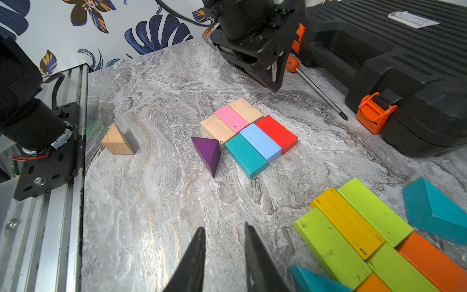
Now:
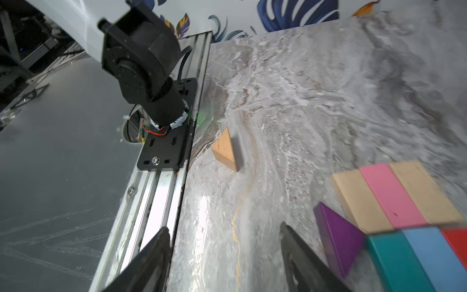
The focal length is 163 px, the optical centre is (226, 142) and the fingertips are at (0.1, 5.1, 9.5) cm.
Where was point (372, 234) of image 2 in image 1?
[226, 141]
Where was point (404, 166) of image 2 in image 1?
[236, 103]
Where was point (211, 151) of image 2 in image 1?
[106, 150]
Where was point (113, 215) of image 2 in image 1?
out of view
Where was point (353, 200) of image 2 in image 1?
[213, 129]
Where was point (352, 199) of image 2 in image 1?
[212, 129]
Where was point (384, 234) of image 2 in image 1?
[231, 138]
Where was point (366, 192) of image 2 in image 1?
[219, 122]
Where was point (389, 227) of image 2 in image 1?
[233, 134]
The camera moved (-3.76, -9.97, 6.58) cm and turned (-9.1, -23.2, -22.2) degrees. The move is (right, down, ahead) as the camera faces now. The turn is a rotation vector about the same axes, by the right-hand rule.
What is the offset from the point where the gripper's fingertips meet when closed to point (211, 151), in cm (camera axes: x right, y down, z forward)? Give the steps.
Match in image 1: (106, 150)
Lens distortion: small
Without the rotation = (106, 150) rotated by (9.1, 23.2, 22.2) degrees = (194, 98)
Parallax in y = 98 - 151 = -53 px
Pixels from centre = 98 - 142 = -44 px
Depth = (focal length * move down - pixels from centre * move ahead) / parallax = (163 * (-9.97) - (-44) * 6.58) / (-53) = (-1625.11 - (-289.52)) / (-53) = -1335.59 / (-53) = 25.2 cm
Right of the camera ~ -2.4 cm
Down from the camera ~ 1.2 cm
Offset = (right, down, depth) - fingertips = (-2.4, 1.2, 25.2) - (0.1, 5.1, 9.5) = (-2.5, -3.9, 15.7) cm
Between the fingers? no
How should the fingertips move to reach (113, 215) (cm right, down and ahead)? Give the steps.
Match in image 1: out of view, so can't triangulate
Depth by eye ~ 22.4 cm
Right of the camera ~ -15.5 cm
Down from the camera ~ 9.3 cm
Offset = (right, down, depth) - fingertips = (-15.5, 9.3, 22.4) - (0.1, 5.1, 9.5) = (-15.6, 4.2, 12.9) cm
Between the fingers? no
